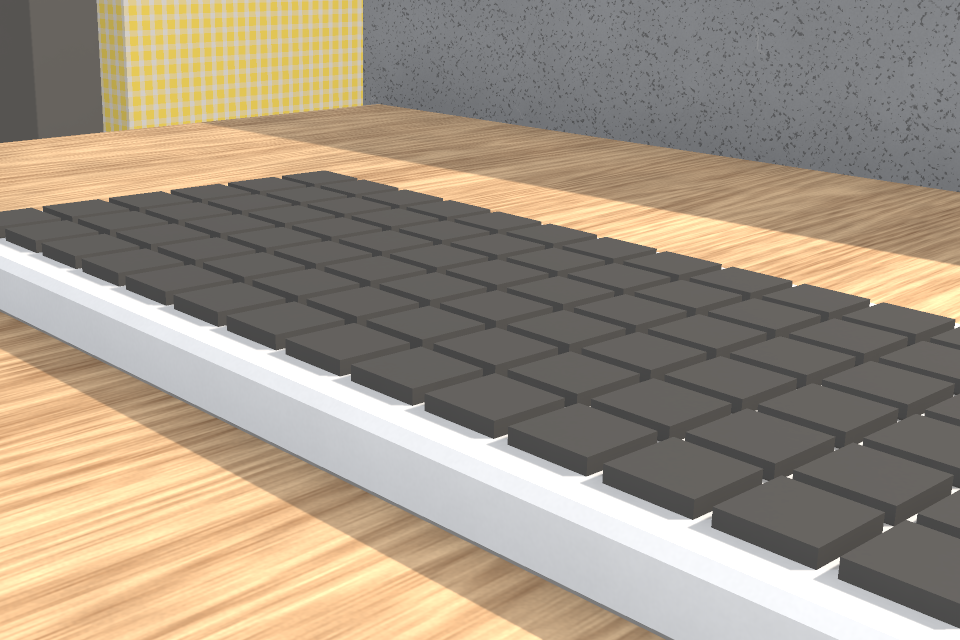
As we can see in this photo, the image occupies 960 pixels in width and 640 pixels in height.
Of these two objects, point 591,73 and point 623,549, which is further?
point 591,73

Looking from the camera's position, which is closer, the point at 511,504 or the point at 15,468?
the point at 511,504

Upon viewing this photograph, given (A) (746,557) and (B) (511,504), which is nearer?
(A) (746,557)

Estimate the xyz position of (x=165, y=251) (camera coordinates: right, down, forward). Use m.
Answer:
(-0.072, -0.016, 0.300)

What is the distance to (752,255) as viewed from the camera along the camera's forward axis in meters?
0.383

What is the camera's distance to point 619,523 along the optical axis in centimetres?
17.4

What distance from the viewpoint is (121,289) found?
277mm

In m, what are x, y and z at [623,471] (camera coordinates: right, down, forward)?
(0.020, 0.021, 0.183)

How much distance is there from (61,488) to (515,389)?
76 millimetres

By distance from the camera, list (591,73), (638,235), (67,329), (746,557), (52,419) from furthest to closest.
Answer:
(591,73) > (638,235) > (67,329) > (52,419) > (746,557)

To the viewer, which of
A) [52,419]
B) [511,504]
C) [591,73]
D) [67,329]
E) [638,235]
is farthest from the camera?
[591,73]

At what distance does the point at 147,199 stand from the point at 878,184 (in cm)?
28.5

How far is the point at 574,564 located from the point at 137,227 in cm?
18.2

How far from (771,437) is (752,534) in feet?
0.103

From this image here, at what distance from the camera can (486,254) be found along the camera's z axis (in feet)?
1.004

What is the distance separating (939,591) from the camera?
151mm

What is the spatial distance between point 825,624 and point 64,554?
10.8 centimetres

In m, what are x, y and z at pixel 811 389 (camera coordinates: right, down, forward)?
(0.055, 0.012, 0.218)

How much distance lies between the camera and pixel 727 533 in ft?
0.562

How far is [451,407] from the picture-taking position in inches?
8.15

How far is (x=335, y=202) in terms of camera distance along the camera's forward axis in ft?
1.168

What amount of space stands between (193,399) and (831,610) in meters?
0.135

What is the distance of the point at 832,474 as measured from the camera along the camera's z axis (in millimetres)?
184
